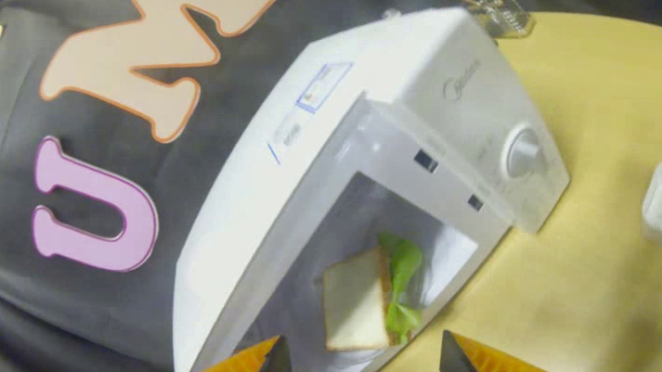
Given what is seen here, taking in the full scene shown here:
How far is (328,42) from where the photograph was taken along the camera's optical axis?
317 mm

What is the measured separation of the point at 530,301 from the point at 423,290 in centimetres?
12.2

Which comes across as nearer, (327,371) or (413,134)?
(413,134)

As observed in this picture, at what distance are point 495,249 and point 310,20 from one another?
527 millimetres

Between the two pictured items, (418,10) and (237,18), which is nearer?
(237,18)

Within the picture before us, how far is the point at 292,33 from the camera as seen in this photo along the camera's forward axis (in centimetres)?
48.3

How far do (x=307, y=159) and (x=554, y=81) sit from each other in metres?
0.419

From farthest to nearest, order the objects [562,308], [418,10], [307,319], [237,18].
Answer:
[418,10]
[237,18]
[307,319]
[562,308]

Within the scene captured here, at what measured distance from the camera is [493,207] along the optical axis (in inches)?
9.69

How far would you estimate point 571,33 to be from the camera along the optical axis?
1.083 ft

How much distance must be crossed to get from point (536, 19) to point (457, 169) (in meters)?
0.540

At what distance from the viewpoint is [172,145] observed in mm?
488

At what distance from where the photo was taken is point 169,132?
0.478 metres

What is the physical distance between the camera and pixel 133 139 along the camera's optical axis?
45.8 centimetres

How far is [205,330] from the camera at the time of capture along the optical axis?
18.9 cm

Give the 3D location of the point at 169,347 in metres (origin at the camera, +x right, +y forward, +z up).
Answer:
(-0.471, 0.629, -0.488)

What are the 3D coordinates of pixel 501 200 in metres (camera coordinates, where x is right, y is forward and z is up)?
(0.138, 0.213, -0.011)

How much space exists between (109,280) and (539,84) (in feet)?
3.152

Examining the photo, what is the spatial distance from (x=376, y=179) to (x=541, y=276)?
0.225 m

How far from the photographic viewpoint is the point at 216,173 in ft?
1.747

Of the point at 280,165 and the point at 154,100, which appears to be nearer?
the point at 280,165

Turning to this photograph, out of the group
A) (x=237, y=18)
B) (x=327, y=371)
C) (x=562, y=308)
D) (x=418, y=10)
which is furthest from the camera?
(x=418, y=10)

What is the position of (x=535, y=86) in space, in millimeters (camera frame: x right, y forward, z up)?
(308, 360, 188)
